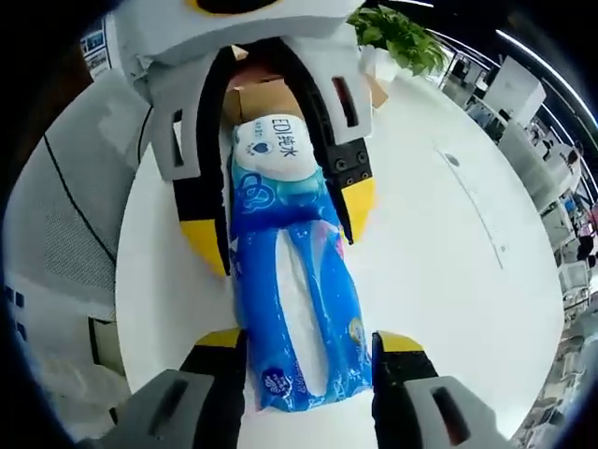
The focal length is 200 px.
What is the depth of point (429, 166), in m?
0.28
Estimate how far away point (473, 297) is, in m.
0.19
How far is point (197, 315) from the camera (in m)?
0.15
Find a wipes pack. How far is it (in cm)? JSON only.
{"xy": [297, 303], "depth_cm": 11.5}
